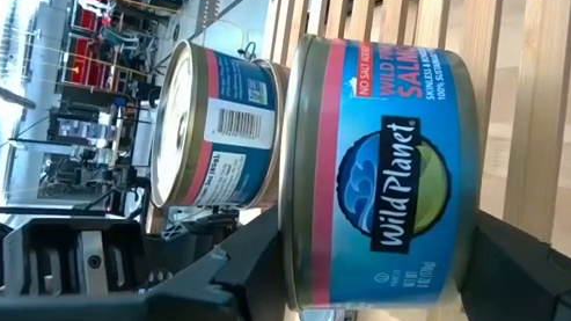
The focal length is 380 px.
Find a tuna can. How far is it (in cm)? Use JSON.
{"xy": [382, 167], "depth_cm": 8.0}
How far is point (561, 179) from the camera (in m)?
0.28
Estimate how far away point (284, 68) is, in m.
0.20
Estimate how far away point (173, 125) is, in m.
0.19
